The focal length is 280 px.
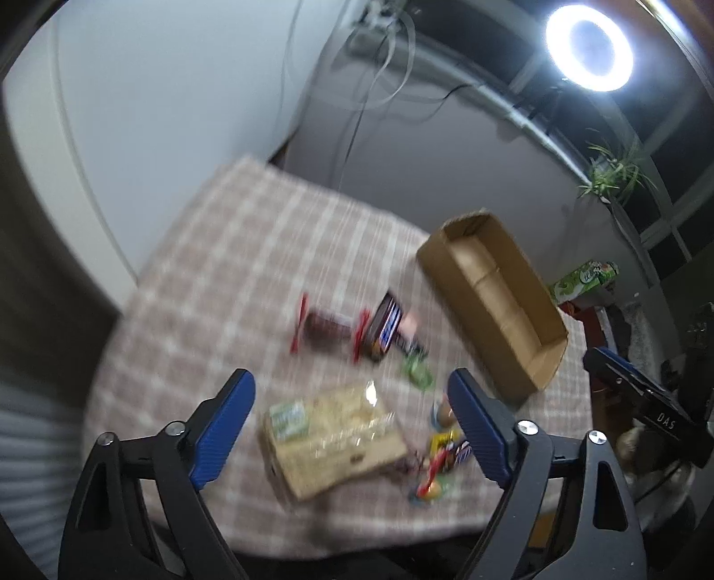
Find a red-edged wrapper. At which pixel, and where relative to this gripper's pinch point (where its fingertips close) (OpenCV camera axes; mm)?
(328, 325), offset (-23, -7, 130)

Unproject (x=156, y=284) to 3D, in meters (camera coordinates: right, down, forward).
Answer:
(-0.209, -0.013, 0.239)

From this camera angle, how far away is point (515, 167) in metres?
0.60

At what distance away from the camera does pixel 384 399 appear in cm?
27.4

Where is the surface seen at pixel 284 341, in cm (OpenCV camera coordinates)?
(-6.7, 4.5, 26.6)

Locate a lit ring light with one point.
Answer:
[588,43]

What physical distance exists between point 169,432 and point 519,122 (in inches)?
31.02

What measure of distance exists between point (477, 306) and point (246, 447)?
0.967 ft

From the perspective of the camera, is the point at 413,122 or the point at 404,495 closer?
the point at 404,495

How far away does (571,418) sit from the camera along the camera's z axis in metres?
0.36

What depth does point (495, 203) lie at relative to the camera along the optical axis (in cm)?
72.3

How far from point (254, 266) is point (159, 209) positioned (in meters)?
0.13

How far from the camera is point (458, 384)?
0.10 m

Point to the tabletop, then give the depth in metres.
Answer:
[232, 249], 0.289 metres

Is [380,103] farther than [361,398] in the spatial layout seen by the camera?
Yes

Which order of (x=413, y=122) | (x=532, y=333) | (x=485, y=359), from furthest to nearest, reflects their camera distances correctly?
1. (x=413, y=122)
2. (x=532, y=333)
3. (x=485, y=359)

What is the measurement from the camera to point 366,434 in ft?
0.68

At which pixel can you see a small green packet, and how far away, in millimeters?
[417, 372], 297 millimeters

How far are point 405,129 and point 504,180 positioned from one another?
0.31m

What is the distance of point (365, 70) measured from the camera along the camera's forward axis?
1.616ft

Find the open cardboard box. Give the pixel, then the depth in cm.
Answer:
(491, 290), 40.4 cm

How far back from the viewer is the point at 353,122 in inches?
24.68
